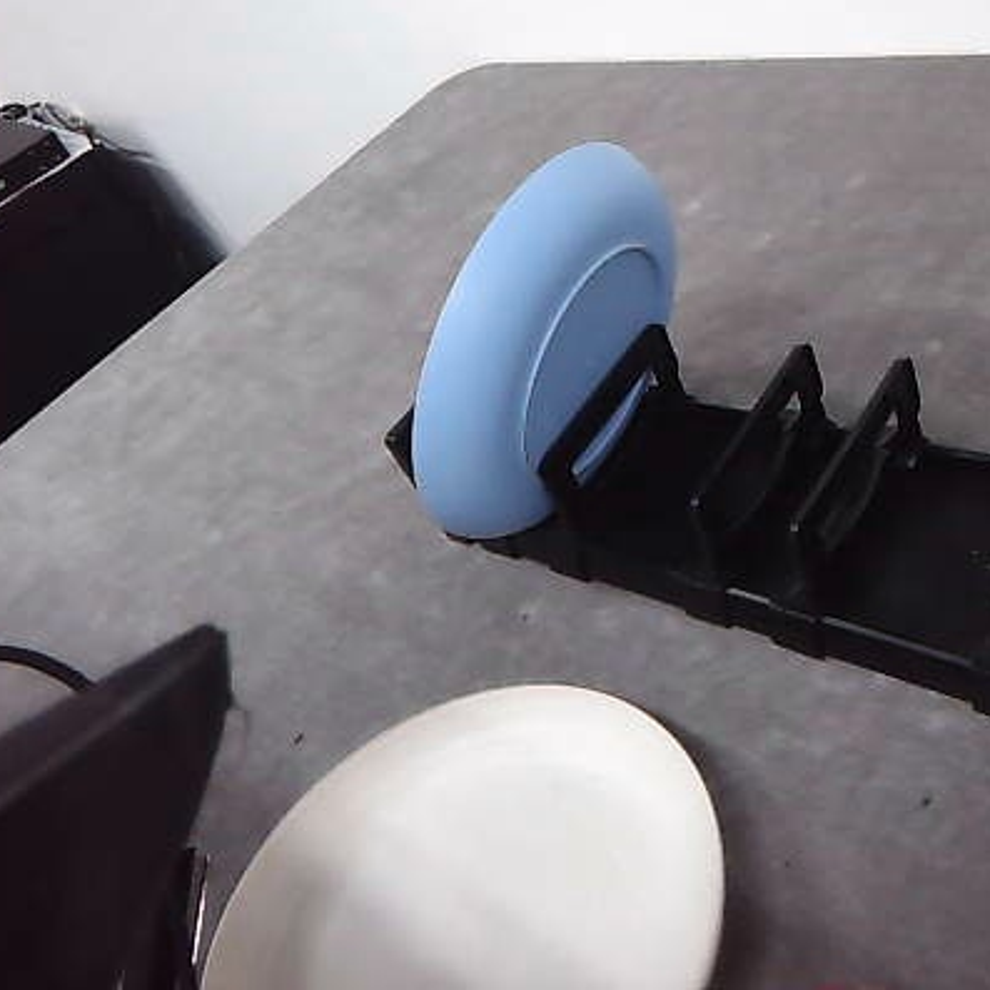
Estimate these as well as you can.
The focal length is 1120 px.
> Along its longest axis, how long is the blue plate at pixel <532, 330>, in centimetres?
18.5 centimetres.
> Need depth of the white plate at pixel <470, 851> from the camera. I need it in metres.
0.467 metres.
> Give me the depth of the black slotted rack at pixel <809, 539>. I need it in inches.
17.7 inches.
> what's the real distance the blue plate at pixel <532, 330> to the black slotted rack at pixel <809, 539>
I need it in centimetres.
14.2 centimetres.
